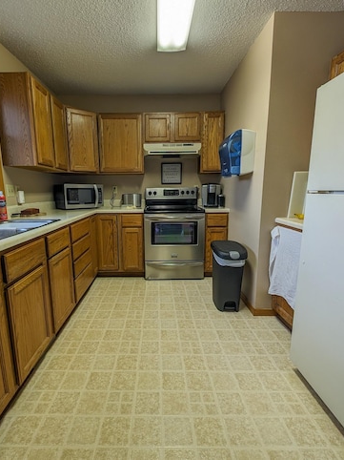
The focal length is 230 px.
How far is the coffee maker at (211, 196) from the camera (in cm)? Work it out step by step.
Opposite edges: (211, 183), (211, 207)
Actual span ~ 33.6 cm
Apparent span = 207 - 183 = 24 px
Distance = focal length * actual span / apparent span = 230 * 33.6 / 24 = 322.0 cm
